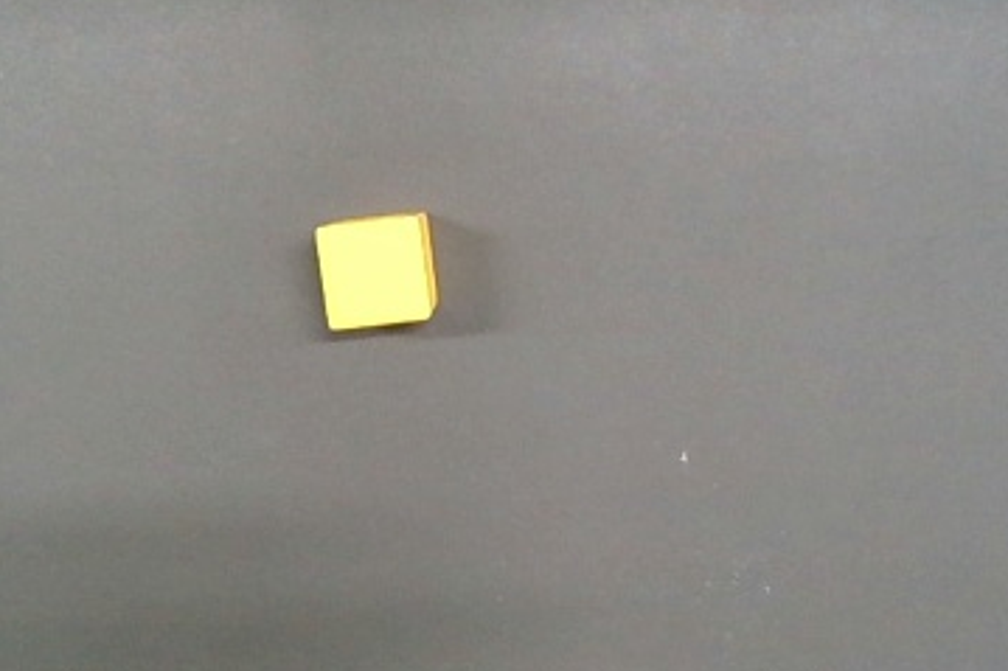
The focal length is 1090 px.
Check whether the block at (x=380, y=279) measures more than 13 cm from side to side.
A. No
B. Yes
A
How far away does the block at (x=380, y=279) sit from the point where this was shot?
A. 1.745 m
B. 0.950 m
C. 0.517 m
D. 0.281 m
C
